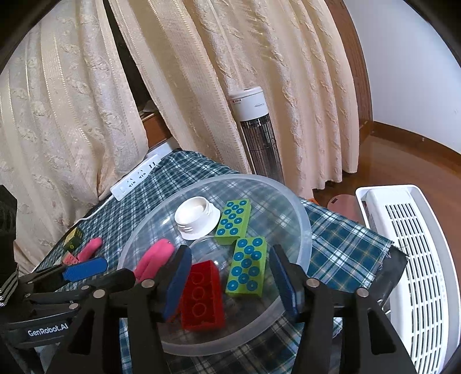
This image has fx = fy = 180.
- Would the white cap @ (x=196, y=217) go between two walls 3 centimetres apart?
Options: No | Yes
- No
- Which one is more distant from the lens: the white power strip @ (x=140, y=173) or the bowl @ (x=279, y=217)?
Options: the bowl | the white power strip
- the white power strip
